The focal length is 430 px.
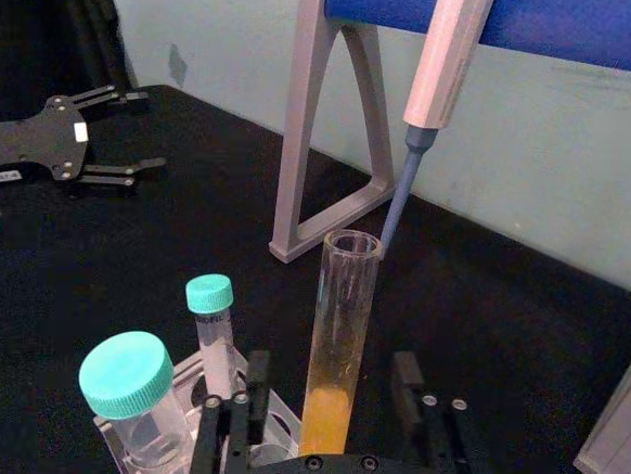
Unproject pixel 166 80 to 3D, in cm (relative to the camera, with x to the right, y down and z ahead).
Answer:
(-28.5, -29.8, 80.6)

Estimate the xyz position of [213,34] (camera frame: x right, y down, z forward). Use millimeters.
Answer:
(-153, -304, 631)

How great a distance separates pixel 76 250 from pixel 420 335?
1.112 ft

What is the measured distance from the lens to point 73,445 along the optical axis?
26.7cm

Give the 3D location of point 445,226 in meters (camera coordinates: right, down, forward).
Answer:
(0.132, -0.011, 0.435)

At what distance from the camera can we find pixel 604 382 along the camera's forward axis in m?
0.293

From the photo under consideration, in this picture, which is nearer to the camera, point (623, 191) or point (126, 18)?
point (623, 191)

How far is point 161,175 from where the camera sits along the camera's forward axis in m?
0.332

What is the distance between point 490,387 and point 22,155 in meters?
0.371

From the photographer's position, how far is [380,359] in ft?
1.034

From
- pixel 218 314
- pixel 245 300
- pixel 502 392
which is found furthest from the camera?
pixel 245 300

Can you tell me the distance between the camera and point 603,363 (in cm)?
30.4

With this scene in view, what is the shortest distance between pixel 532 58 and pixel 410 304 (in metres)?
0.219

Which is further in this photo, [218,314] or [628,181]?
[628,181]

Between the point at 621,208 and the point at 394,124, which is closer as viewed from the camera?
the point at 621,208

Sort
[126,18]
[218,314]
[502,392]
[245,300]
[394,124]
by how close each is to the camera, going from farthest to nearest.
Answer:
[126,18], [394,124], [245,300], [502,392], [218,314]

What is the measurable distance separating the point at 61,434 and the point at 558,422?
0.319m

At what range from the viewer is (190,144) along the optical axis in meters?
0.601

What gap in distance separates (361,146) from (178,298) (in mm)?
283

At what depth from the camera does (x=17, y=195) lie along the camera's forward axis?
1.675ft

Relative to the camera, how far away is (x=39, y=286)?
38.4 cm

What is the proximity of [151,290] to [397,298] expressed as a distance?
214 millimetres

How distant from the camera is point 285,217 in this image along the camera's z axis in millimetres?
383
